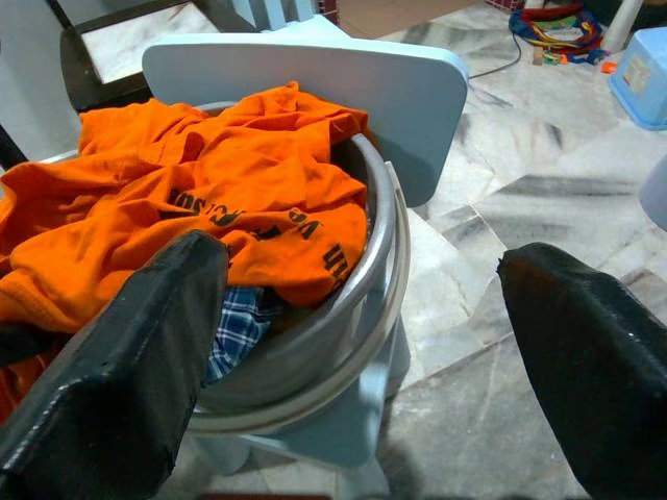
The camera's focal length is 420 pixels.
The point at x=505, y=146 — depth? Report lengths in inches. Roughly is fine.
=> around 49 inches
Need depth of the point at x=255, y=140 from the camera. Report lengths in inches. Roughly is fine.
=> around 14 inches
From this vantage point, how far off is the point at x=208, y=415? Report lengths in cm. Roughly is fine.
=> around 37 centimeters
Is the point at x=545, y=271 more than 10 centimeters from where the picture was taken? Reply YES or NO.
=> NO
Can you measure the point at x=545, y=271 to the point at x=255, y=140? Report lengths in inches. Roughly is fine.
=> around 12 inches
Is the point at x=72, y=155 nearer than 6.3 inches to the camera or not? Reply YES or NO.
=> NO
